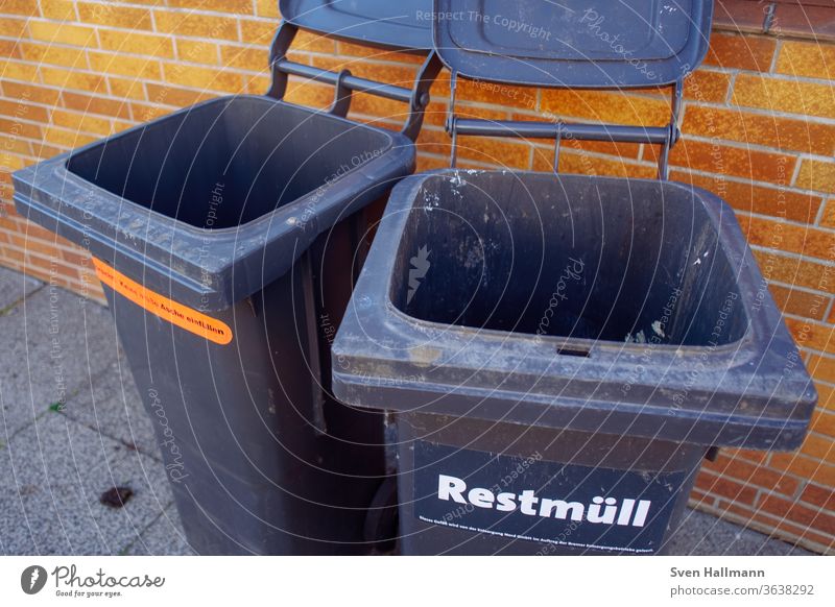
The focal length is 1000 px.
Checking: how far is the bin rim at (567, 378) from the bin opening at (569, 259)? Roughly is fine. 41cm
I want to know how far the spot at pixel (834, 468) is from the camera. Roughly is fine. 159cm
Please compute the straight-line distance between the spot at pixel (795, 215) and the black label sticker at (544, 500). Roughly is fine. 64cm
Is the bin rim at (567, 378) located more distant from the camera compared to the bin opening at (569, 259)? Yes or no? No
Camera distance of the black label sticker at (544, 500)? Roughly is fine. 108cm
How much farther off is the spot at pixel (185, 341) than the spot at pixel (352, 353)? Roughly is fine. 27cm
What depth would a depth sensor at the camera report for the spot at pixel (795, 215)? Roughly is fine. 144cm
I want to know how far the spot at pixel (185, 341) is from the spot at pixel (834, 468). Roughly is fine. 103cm
